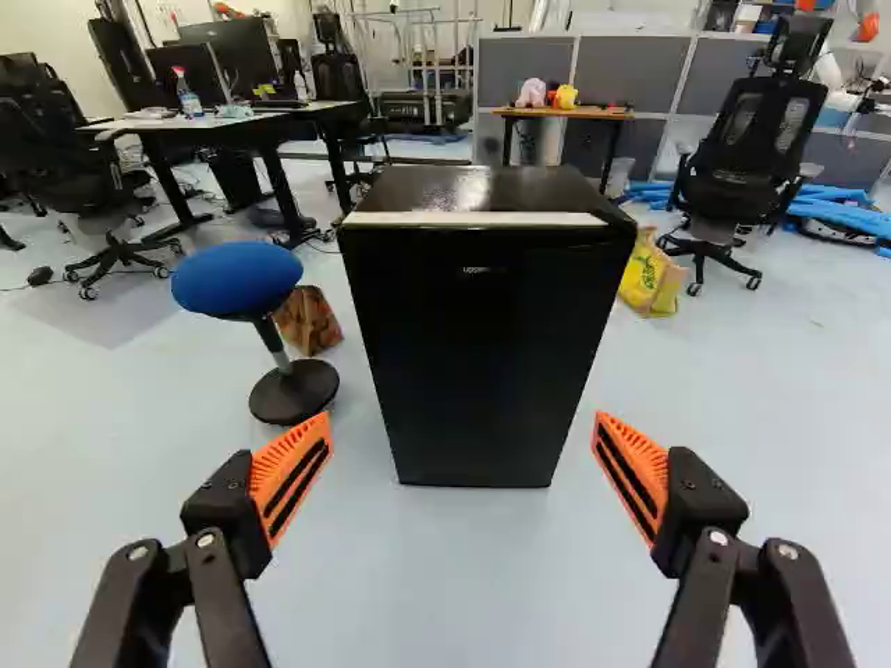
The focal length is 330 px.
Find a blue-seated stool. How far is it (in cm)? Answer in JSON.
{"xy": [237, 279], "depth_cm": 82.6}
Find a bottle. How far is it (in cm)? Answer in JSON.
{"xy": [190, 103], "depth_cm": 170.4}
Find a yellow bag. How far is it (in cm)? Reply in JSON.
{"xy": [650, 279], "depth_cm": 162.4}
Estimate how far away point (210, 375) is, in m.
1.375
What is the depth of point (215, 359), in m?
1.448
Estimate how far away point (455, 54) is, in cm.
551.0
